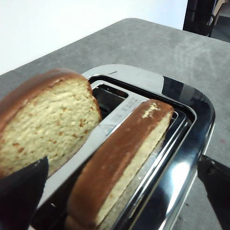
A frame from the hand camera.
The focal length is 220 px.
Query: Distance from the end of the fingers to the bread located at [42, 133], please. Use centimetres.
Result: about 7.1cm
